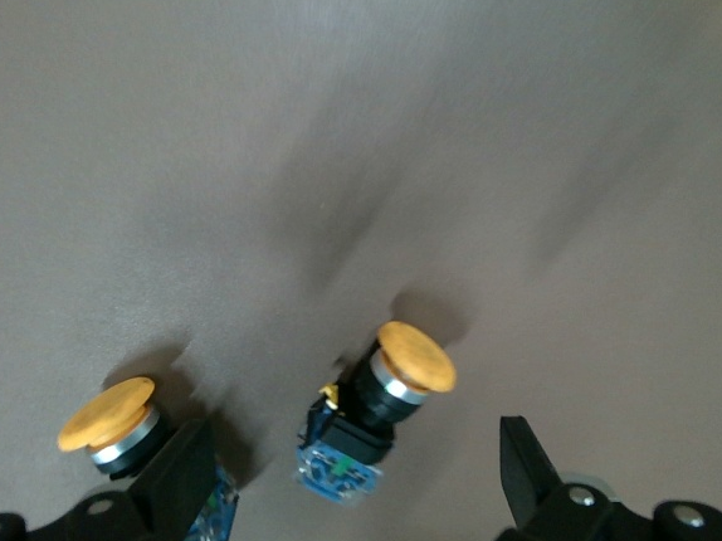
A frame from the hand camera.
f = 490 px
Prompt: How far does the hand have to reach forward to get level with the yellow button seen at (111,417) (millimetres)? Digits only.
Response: 22

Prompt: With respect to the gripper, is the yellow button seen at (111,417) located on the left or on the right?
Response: left

